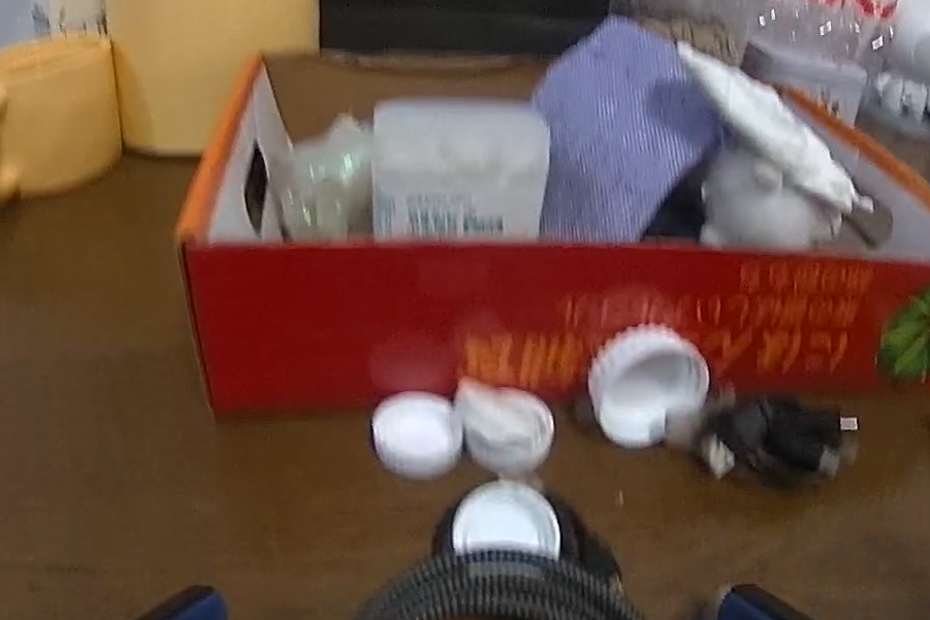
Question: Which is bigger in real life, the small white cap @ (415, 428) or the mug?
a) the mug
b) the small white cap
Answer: a)

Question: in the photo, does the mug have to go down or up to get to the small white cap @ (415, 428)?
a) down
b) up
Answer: a)

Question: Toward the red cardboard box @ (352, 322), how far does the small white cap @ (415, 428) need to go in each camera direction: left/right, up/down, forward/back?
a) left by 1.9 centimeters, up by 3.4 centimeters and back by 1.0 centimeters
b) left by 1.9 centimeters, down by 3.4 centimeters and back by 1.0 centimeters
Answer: a)

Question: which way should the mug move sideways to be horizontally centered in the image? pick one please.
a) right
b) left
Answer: a)

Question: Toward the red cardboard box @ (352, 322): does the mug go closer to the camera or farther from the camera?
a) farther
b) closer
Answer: b)

